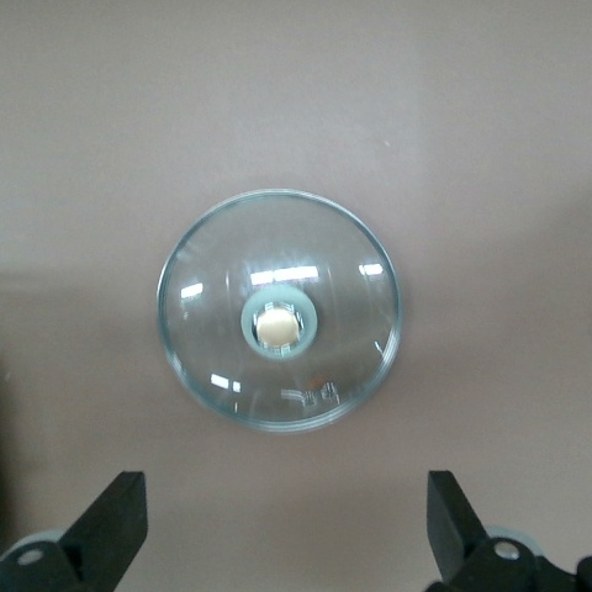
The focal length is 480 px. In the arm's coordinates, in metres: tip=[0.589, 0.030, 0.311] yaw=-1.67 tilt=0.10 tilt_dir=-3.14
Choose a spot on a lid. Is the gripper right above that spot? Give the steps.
Lid: pixel (280, 317)
Where the gripper would land: (303, 313)
Offset right in the image: about -0.020 m
Offset up in the image: about 0.000 m
Image right, in the arm's axes = (cos(yaw), sin(yaw)) = (cos(-1.67), sin(-1.67)) = (-0.099, -0.995)
Image up, in the arm's axes = (-sin(yaw), cos(yaw)) = (0.995, -0.099)
Move = offset right * image right + offset up * image up = -0.020 * (-0.099, -0.995) + 0.000 * (0.995, -0.099) = (0.002, 0.020) m
New position = tip + move = (0.589, 0.030) + (0.002, 0.020) = (0.591, 0.050) m
Length of the move = sqrt(0.002^2 + 0.020^2) = 0.02010 m
Lined up (within 0.02 m)? 0.02010 >= 0.02, so no
